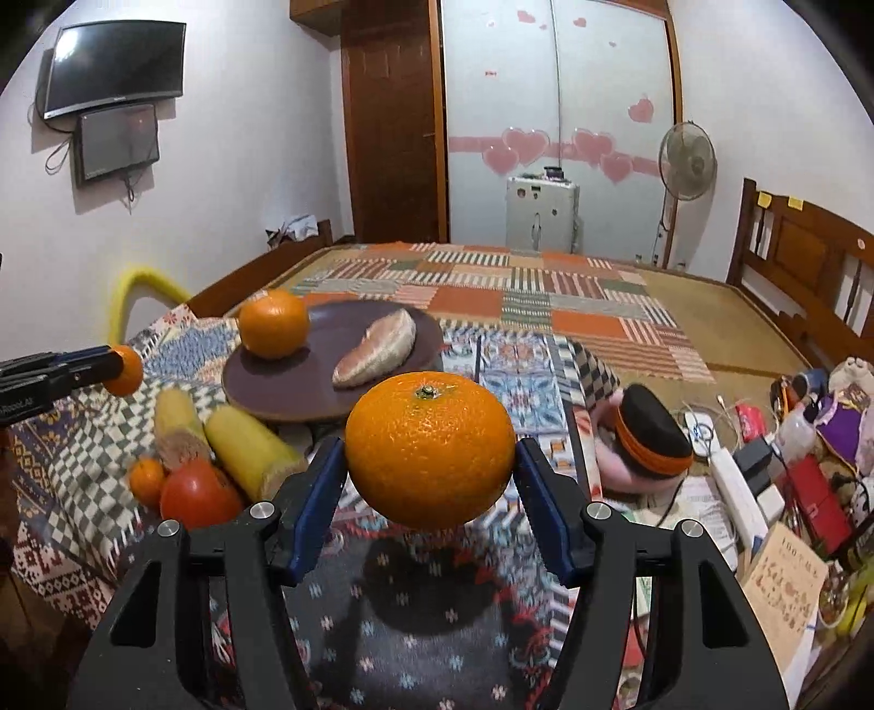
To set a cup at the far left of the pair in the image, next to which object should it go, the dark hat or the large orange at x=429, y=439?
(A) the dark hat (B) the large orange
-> (B)
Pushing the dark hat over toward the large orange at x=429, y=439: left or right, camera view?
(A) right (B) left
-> (B)
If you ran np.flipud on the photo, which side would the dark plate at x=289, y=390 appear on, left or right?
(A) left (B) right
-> (A)
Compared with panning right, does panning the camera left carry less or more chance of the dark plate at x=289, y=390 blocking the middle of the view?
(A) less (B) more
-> (B)
